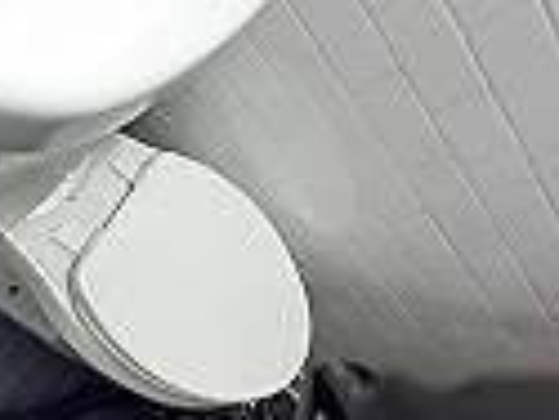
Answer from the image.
From the viewpoint of this photo, the spot at pixel (301, 37) is 54.3 cm away.
The camera depth at the oval lid located at (181, 279) is 63.6 cm.
In this image, the spot at pixel (24, 346) is behind the spot at pixel (203, 368) by roughly 20.6 cm.
distance from the oval lid located at (181, 279) to the spot at pixel (203, 368) is roughly 14.4 cm
In this image, the depth of the spot at pixel (404, 288) is roughly 76.7 cm.
Between the spot at pixel (24, 346) and the spot at pixel (301, 37), the distance is 82.6 cm.
The estimated depth of the spot at pixel (252, 310) from the camera is 72.2 cm.
As the crow flies, the spot at pixel (252, 310) to the spot at pixel (288, 207) is 20.0 cm.
